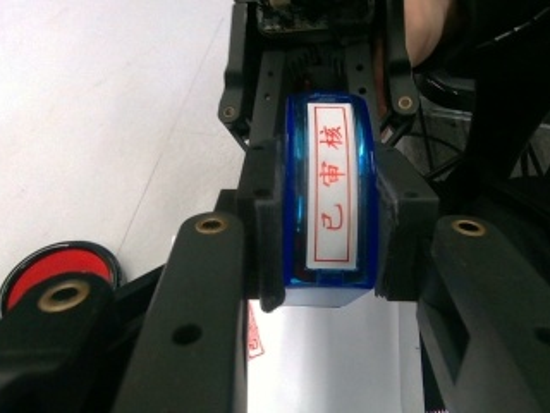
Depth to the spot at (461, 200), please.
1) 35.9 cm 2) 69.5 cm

1

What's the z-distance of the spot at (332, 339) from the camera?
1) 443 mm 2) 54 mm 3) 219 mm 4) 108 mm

3

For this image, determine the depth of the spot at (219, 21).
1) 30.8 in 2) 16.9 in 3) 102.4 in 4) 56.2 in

2

